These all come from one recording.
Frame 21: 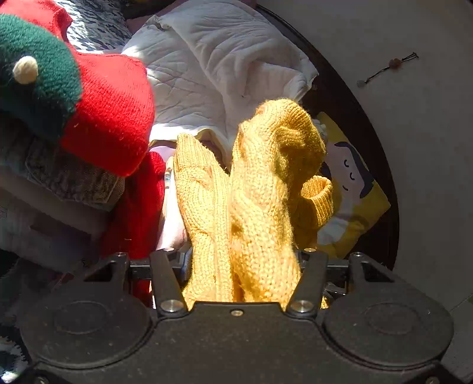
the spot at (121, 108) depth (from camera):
133 mm.
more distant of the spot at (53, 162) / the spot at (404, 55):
The spot at (404, 55).
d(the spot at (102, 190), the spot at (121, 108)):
65 mm.
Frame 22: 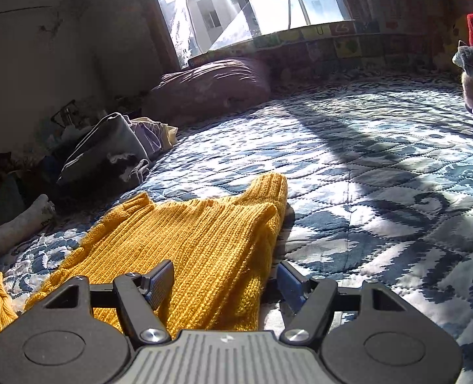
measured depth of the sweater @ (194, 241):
176 mm.
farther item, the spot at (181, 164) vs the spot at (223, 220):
The spot at (181, 164).
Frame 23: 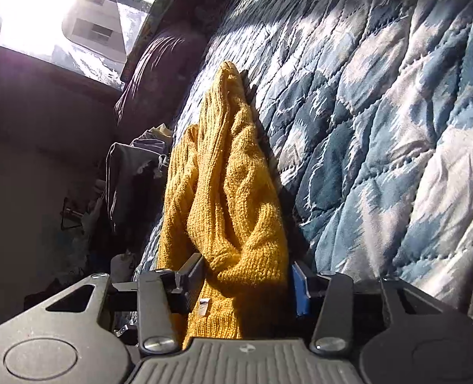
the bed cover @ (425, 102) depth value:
100 mm.
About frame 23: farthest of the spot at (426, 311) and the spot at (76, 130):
The spot at (76, 130).
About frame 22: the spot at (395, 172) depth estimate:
240 mm.
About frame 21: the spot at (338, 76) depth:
713 mm.
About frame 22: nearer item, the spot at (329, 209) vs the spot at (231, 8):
The spot at (329, 209).
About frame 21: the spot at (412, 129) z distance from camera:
614 mm.
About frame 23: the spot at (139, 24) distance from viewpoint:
1563 mm.
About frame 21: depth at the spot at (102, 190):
149 mm.
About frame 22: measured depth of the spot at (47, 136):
1289 mm.
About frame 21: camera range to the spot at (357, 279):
70 mm.
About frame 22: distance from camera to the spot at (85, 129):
1172 mm.
